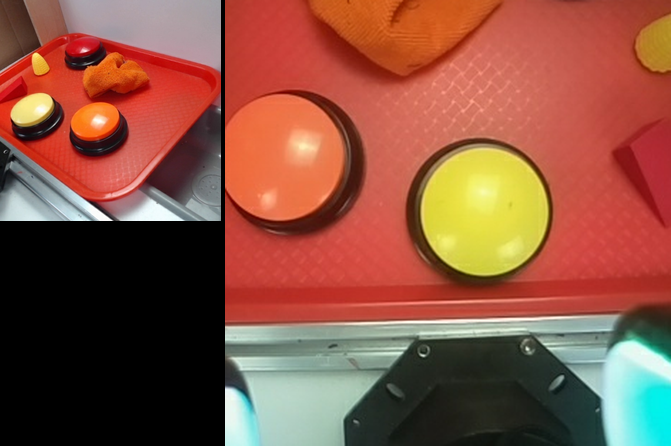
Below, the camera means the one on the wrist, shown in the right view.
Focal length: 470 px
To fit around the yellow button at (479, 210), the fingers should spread 78 mm.
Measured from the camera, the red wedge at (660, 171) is 278 mm away.
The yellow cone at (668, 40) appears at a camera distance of 271 mm.
